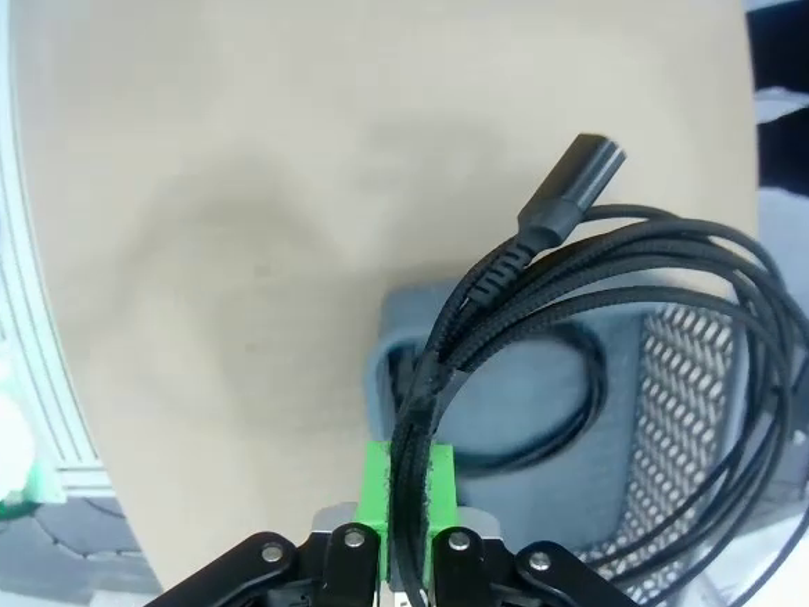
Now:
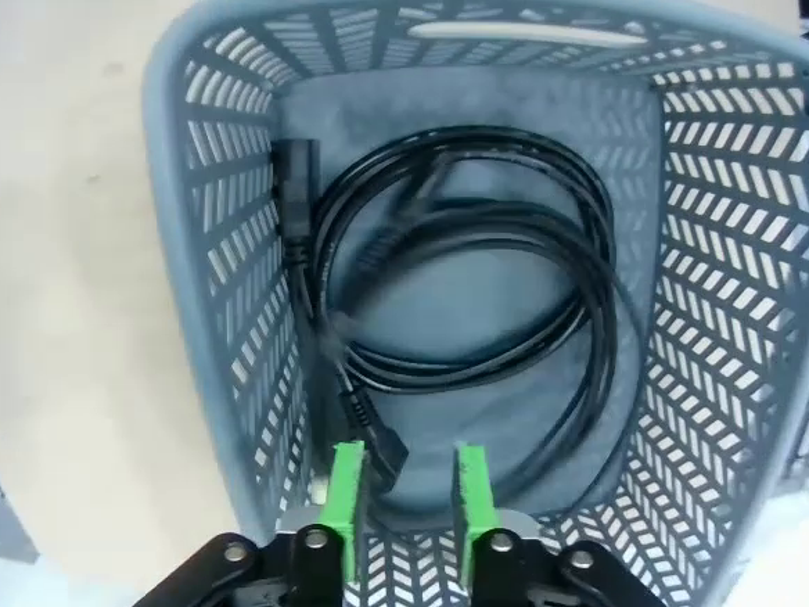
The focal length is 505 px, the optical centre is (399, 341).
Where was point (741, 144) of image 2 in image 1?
[691, 320]
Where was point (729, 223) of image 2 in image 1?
[682, 368]
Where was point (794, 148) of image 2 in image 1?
[720, 333]
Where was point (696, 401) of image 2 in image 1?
[665, 476]
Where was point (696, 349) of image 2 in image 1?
[664, 443]
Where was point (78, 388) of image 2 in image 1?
[231, 483]
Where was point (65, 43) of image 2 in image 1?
[216, 243]
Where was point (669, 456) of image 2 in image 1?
[651, 510]
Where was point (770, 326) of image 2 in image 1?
[704, 436]
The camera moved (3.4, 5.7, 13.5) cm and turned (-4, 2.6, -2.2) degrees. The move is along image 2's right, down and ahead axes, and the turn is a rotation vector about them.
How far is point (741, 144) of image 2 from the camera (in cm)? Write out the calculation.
In image 1: (691, 320)
Lens distortion: too large to triangulate
Estimated depth ≈ 17.1 cm
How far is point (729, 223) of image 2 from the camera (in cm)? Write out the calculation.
In image 1: (682, 368)
Lens distortion: too large to triangulate
Estimated depth ≈ 19.1 cm
